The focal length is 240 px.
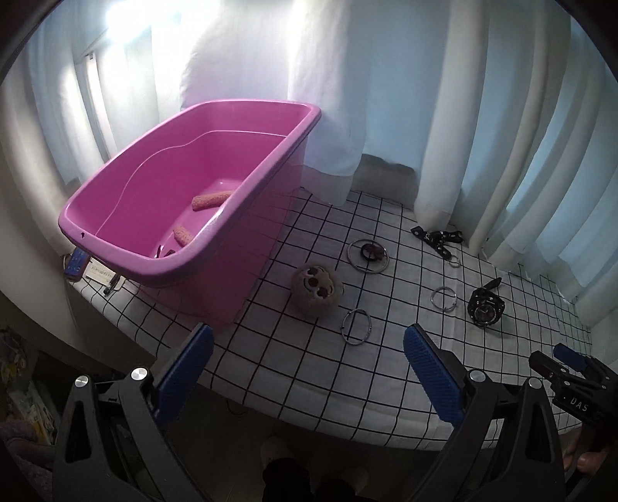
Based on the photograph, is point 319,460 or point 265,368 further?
point 319,460

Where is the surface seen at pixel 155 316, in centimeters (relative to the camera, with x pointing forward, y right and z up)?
(29.1, -22.7, -8.6)

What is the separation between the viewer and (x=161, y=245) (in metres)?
0.361

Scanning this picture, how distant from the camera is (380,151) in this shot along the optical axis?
41.9cm

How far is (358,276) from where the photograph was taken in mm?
360

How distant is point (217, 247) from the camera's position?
15.2 cm

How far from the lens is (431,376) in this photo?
78 mm

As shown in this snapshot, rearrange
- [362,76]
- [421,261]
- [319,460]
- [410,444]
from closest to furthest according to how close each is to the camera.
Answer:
1. [410,444]
2. [362,76]
3. [421,261]
4. [319,460]

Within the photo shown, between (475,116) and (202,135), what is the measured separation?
1.549ft

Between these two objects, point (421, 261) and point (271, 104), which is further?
point (421, 261)

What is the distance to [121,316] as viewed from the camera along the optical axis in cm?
27.9

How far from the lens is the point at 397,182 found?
451 mm

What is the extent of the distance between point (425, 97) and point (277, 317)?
43.6 cm

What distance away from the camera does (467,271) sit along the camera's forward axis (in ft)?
1.248

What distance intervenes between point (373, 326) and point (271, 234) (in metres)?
0.194

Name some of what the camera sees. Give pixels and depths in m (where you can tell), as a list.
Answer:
- pink tub [267,116]: 0.358 m
- phone [75,261]
- fuzzy pink headband [211,200]: 0.419 m
- plush face clip [317,288]: 0.298 m
- dark hair clip [169,251]
- dark hair tie [367,251]

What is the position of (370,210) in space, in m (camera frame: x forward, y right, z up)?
(0.456, 0.122, 0.095)

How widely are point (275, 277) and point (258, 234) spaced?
9.7cm
